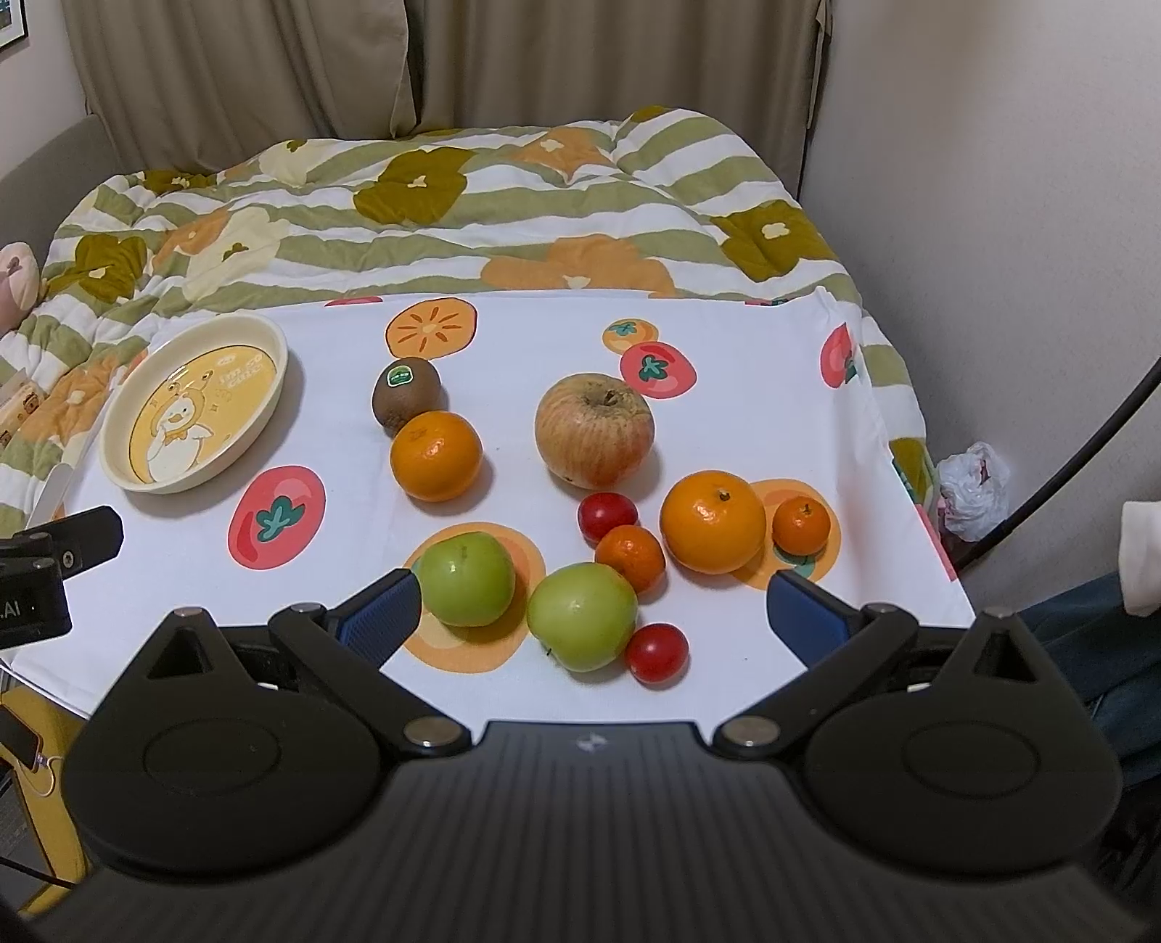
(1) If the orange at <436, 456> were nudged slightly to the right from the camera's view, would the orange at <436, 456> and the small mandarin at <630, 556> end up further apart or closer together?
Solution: closer together
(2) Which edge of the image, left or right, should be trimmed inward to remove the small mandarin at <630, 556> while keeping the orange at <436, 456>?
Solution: right
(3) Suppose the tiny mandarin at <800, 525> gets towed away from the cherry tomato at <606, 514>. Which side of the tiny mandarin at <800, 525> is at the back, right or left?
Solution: left
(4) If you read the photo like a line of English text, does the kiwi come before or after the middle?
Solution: before
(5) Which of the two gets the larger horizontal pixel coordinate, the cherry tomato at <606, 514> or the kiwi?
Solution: the cherry tomato
